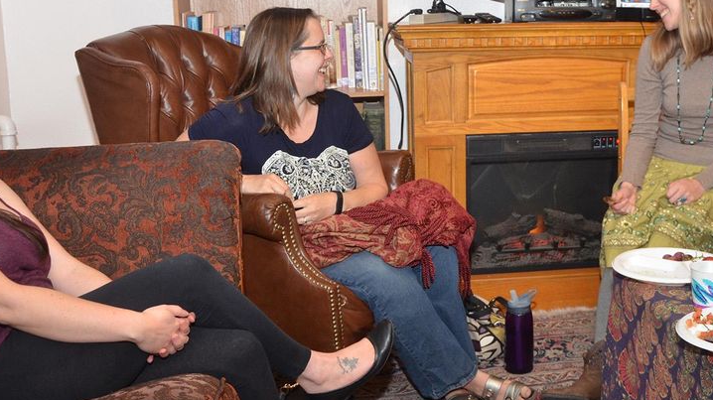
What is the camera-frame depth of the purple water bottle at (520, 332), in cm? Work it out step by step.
Opposite edges: (520, 293), (519, 374)
True size parallel to the image plane ≈ 23.8 cm
Size in the image = √((520 - 519)² + (374 - 293)²) = 81 px
Focal length ≈ 820 px
Depth = focal length · true size / size in the image = 820 · 23.8 / 81 = 240.9 cm
